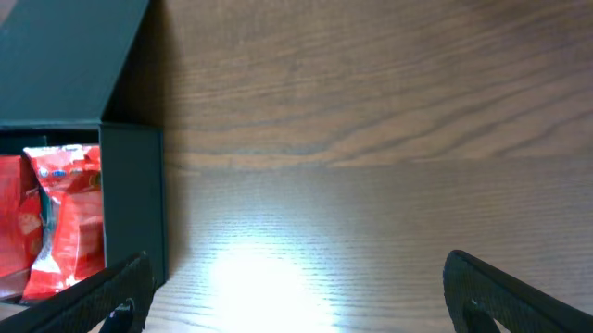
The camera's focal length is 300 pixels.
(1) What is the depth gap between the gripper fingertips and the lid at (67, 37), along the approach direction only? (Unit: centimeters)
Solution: 27.3 centimeters.
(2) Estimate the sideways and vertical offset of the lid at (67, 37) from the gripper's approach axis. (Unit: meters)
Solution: 0.244 meters left, 0.063 meters up.
